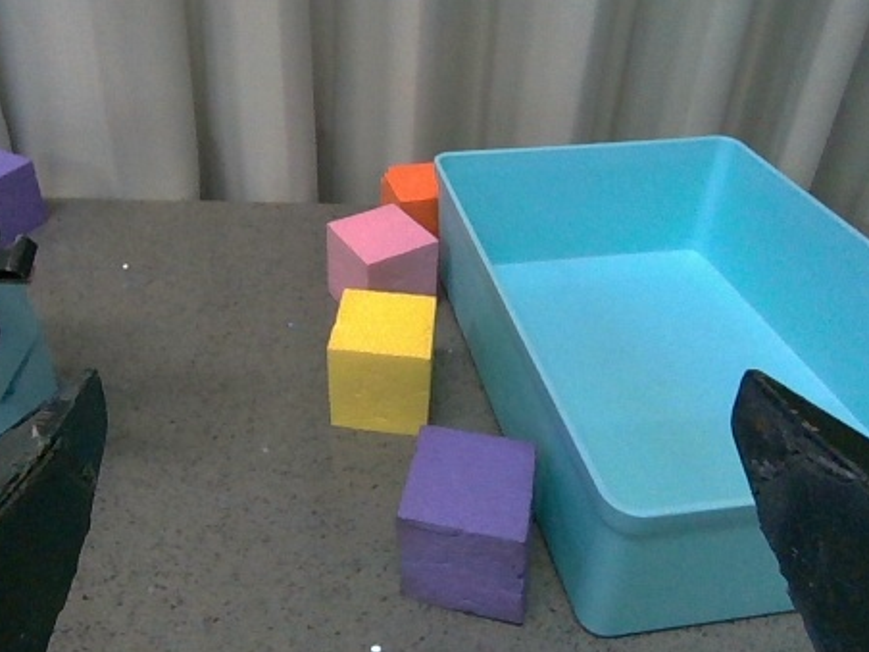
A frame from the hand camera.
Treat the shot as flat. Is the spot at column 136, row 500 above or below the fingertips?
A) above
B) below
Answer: B
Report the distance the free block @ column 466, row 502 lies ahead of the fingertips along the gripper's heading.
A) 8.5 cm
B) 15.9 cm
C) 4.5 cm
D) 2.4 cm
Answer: B
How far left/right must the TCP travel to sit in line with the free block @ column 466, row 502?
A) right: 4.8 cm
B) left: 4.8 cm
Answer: A
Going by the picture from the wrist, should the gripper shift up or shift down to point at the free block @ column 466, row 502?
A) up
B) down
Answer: B
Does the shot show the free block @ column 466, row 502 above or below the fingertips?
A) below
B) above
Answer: A
